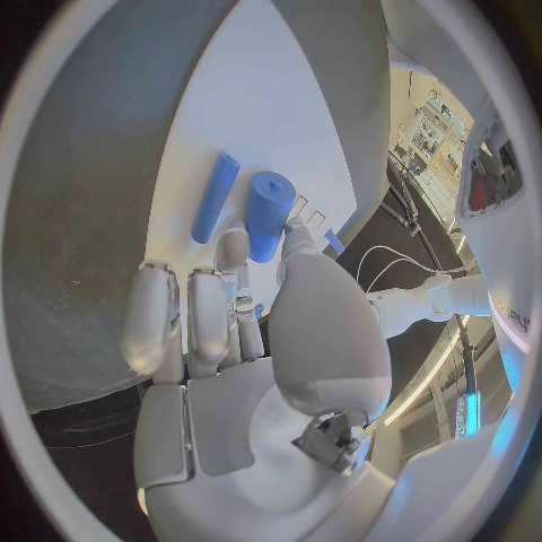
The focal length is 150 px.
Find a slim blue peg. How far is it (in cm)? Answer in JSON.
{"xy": [216, 198], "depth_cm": 8.3}
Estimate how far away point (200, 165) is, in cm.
7.8
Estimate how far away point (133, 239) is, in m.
0.081
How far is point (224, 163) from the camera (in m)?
0.074
